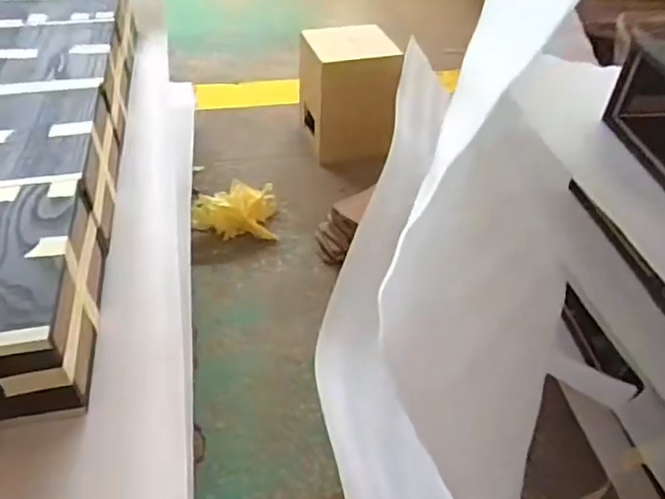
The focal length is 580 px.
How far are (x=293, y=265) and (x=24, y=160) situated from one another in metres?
0.626

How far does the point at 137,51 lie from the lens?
1077 mm

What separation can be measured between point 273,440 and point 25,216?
543mm

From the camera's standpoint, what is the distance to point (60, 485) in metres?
0.494

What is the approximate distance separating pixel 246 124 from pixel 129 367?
3.895 feet

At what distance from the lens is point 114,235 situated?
0.714 meters

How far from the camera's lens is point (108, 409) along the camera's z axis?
540mm

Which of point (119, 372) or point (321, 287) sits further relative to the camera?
point (321, 287)

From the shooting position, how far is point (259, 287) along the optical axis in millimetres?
1171

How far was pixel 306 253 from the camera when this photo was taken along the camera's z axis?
1.267m

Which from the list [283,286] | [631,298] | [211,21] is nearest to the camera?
[631,298]

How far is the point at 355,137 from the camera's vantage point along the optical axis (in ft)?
4.459

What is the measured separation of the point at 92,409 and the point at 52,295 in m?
0.120

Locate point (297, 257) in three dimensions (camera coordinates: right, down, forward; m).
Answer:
(-0.074, 0.018, 1.232)

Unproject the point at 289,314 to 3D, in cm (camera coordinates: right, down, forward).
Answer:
(-8.3, 12.7, 113.1)

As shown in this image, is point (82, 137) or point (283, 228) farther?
point (283, 228)

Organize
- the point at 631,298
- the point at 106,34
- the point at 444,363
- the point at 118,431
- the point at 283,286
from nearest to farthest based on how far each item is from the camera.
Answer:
the point at 118,431, the point at 444,363, the point at 631,298, the point at 106,34, the point at 283,286

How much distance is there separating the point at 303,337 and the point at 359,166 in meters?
0.470

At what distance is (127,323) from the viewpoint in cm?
61.8

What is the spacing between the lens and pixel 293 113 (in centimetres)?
163.3

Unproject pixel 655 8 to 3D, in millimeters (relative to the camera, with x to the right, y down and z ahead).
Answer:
(1163, -868, 2045)

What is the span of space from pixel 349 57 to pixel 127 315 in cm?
90.0

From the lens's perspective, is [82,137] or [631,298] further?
[631,298]
